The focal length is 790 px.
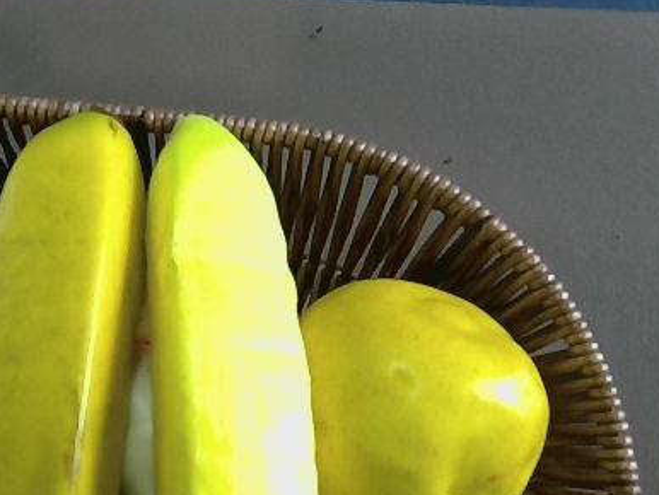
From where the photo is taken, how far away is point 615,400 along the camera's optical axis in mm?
224

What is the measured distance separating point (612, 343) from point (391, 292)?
9.6 centimetres

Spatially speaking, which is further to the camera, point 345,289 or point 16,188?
point 345,289

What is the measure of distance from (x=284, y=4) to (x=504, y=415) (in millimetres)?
169

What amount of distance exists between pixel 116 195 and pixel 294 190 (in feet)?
0.229

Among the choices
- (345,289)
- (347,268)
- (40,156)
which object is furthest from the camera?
(347,268)

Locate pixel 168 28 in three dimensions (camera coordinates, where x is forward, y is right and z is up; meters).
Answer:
(0.289, -0.059, 0.080)

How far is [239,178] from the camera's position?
205 millimetres

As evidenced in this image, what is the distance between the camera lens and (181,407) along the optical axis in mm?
169

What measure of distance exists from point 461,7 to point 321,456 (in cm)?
17.0

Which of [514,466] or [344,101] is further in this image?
[344,101]

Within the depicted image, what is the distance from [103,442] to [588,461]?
0.136m

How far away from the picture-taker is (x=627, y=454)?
0.727ft

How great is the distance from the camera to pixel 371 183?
245 millimetres

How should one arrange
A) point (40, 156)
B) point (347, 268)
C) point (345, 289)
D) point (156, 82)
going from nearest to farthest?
point (40, 156) → point (345, 289) → point (347, 268) → point (156, 82)

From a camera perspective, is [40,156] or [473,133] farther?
[473,133]

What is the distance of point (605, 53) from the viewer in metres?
0.280

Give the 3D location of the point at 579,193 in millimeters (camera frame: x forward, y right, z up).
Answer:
(274, 82, 17)

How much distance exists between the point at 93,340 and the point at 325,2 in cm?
16.5

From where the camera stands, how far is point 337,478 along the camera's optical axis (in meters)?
0.189

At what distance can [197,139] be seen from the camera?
0.690 ft

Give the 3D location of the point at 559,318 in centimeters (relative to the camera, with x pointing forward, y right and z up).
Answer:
(22.7, 6.4, -2.0)

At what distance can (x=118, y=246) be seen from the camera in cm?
18.6
